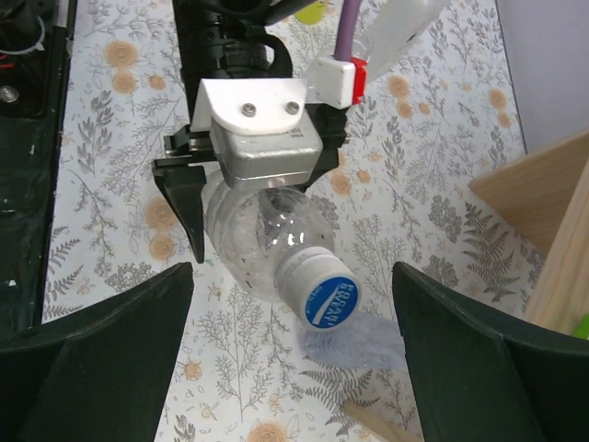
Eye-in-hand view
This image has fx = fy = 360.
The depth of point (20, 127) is 40.6 cm.
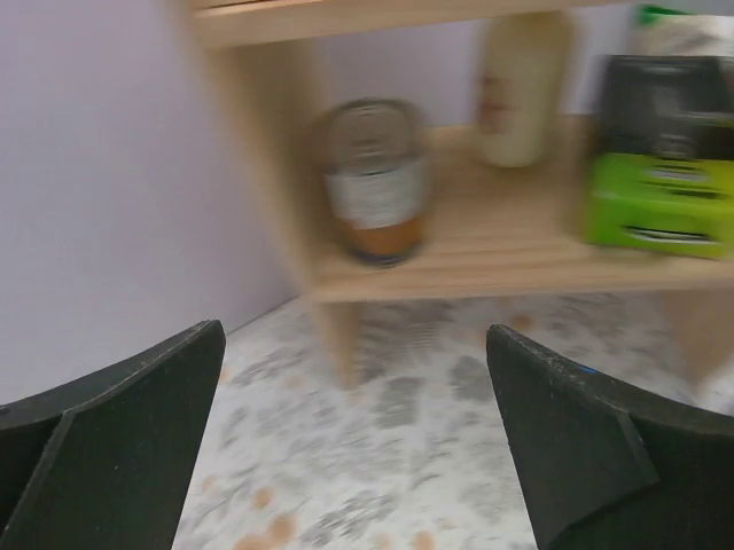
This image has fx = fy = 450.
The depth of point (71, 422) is 7.3 cm.
